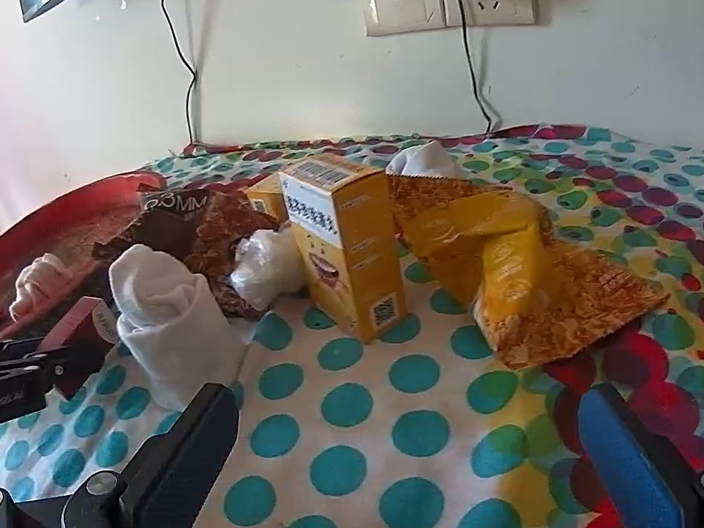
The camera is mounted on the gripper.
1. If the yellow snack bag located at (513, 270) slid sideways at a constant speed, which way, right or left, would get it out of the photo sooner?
Right
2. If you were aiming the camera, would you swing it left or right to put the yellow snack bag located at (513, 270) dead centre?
Right
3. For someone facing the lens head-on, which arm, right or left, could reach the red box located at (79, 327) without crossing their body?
Right
